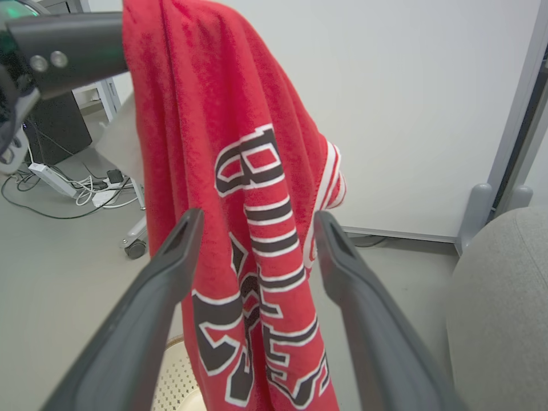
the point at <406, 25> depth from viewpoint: 0.517 m
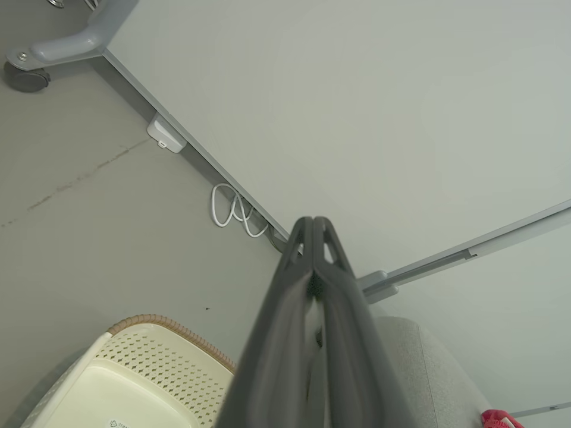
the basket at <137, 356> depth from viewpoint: 0.448 m
